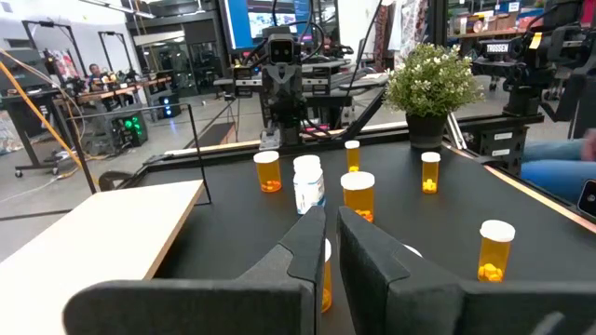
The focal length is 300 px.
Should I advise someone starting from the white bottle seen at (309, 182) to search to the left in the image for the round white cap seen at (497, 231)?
No
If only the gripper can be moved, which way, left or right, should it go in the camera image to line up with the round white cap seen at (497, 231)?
Right
